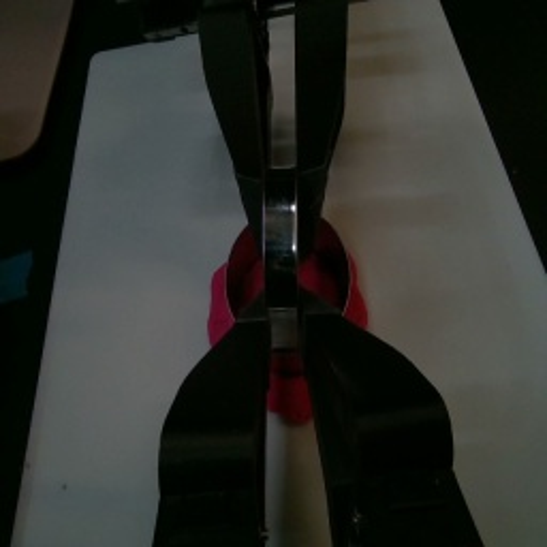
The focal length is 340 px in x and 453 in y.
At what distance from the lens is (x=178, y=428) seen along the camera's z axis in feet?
0.239

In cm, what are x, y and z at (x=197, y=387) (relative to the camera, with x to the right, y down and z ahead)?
(-2.0, 2.2, 8.7)

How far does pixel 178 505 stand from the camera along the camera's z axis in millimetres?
69

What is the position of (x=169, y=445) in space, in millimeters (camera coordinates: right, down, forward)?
(-22, 27, 71)

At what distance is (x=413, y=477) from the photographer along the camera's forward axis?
2.79 inches

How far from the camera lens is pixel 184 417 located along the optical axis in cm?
7.6

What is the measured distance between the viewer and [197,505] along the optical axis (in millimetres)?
69

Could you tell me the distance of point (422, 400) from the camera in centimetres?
7.6

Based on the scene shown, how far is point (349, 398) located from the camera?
0.263 feet

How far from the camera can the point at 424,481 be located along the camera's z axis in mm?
70

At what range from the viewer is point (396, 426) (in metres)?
0.072
